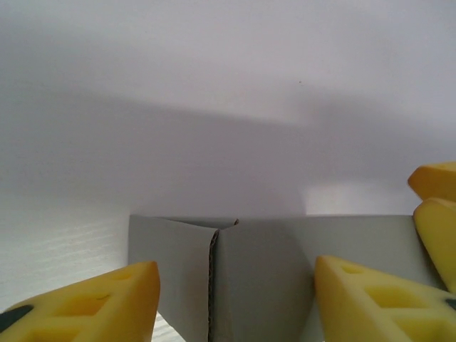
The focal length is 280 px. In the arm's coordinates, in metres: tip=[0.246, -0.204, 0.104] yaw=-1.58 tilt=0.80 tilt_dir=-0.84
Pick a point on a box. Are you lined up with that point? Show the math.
Box: at (271, 271)
Spot straight below the gripper: (231, 274)
Offset right in the image ≈ 0.007 m
Offset up in the image ≈ 0.002 m
Image right, in the arm's axes = (cos(yaw), sin(yaw)) = (cos(-1.58), sin(-1.58)) = (-0.009, -1.000)
Image up, in the arm's axes = (-sin(yaw), cos(yaw)) = (1.000, -0.009)
Move = offset right * image right + offset up * image up = 0.007 * (-0.009, -1.000) + 0.002 * (1.000, -0.009) = (0.002, -0.007) m
New position = tip + move = (0.246, -0.204) + (0.002, -0.007) = (0.248, -0.211) m
Length of the move = sqrt(0.002^2 + (-0.007)^2) = 0.007 m
Lined up (within 0.02 m)? 0.007 < 0.02, so yes
